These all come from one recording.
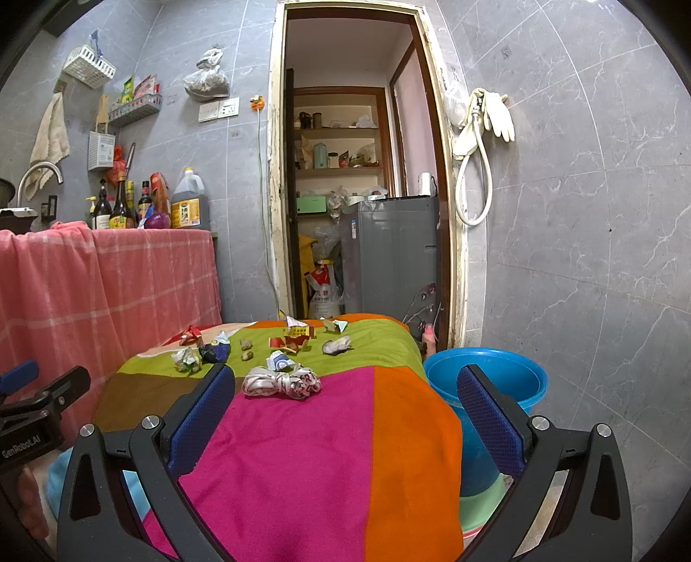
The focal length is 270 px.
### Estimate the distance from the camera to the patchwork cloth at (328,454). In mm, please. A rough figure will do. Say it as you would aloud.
two hundred five millimetres

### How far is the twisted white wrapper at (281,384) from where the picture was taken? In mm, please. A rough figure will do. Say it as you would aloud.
two hundred eighty-nine millimetres

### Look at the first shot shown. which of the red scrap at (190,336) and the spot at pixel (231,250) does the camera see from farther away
the spot at pixel (231,250)

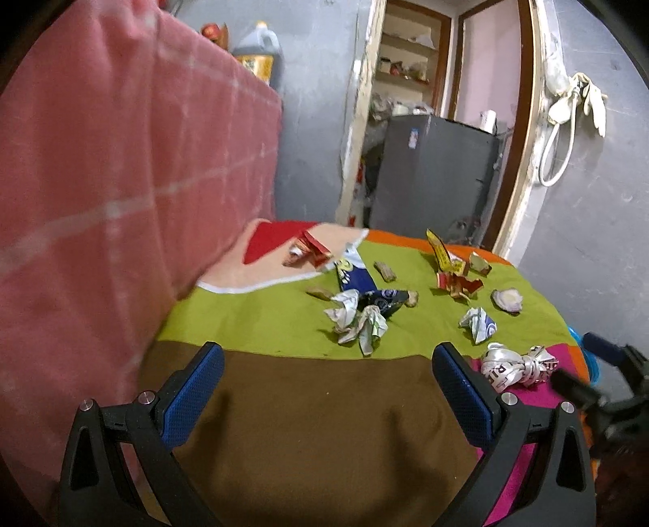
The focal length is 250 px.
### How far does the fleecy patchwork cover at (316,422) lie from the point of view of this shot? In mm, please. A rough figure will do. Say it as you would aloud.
one hundred twenty-eight millimetres

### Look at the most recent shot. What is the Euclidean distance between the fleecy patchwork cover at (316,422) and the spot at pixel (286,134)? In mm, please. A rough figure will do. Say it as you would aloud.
six hundred ninety-nine millimetres

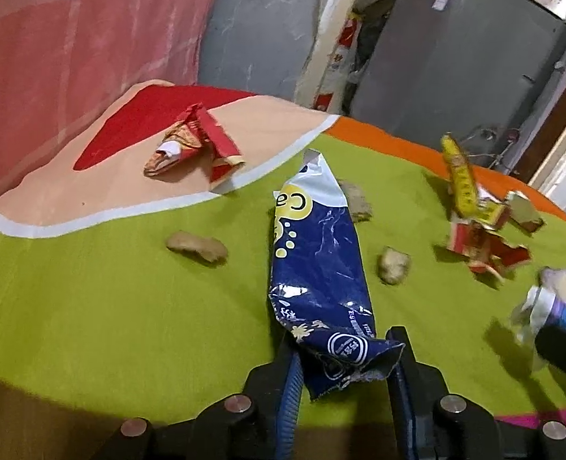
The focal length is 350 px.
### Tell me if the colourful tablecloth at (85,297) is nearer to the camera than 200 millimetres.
yep

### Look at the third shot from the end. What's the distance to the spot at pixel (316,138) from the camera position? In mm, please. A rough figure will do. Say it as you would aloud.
two thousand seventy-three millimetres

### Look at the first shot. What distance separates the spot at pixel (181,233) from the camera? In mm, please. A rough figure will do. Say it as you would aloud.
five hundred ninety-one millimetres

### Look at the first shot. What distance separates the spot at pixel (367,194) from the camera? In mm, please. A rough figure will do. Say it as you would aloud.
two thousand one hundred eighty-one millimetres

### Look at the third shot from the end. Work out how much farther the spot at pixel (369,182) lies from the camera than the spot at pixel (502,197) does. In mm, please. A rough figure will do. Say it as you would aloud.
one thousand three hundred seventy-one millimetres

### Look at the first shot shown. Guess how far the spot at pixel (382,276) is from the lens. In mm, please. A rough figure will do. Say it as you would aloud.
one thousand three hundred fifty-nine millimetres

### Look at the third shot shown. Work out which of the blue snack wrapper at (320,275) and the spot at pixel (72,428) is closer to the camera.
the spot at pixel (72,428)

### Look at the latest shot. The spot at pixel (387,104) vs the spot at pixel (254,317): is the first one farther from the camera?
yep

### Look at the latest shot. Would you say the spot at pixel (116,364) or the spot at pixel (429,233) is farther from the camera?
the spot at pixel (429,233)

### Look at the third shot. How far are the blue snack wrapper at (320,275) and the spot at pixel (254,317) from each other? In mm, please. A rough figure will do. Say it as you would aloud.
thirty-four millimetres

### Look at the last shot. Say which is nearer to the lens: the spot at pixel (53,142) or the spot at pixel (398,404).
the spot at pixel (398,404)

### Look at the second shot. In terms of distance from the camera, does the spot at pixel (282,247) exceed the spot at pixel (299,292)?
yep

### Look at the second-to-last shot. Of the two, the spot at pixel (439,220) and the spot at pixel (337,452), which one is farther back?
the spot at pixel (439,220)

